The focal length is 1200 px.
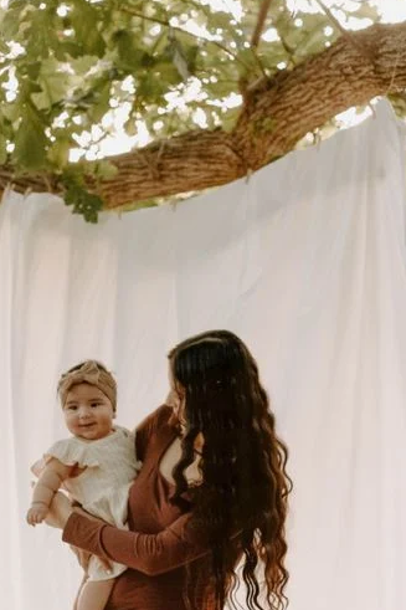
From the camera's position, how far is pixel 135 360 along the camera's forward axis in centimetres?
374

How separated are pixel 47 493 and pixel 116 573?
259 millimetres

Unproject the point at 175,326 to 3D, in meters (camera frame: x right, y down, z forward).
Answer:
(-0.08, 0.07, 3.68)

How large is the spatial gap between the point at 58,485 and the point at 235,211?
1.09 m

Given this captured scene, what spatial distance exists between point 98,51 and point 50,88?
0.24 m

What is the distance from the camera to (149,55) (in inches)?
147

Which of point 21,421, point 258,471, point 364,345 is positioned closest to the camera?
point 258,471

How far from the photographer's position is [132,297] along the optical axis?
12.4 ft

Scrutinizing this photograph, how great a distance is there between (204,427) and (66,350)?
120 cm

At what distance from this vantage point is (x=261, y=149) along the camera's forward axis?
370cm

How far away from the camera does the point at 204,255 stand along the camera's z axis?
12.0ft

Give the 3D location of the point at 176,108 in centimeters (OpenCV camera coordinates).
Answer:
(-9, -68, 424)

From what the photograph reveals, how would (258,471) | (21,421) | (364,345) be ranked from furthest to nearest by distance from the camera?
(21,421)
(364,345)
(258,471)

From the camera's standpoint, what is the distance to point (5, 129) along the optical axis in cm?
326

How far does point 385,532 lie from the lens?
10.4ft

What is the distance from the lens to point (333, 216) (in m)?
3.33

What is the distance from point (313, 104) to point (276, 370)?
0.77 metres

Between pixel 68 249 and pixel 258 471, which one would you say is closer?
pixel 258 471

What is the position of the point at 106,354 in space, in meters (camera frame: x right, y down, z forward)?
(-0.31, 0.16, 3.80)

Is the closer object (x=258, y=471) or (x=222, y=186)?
(x=258, y=471)

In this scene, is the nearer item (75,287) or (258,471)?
(258,471)

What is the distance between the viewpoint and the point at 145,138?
14.2 feet

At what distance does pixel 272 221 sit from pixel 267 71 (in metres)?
0.56
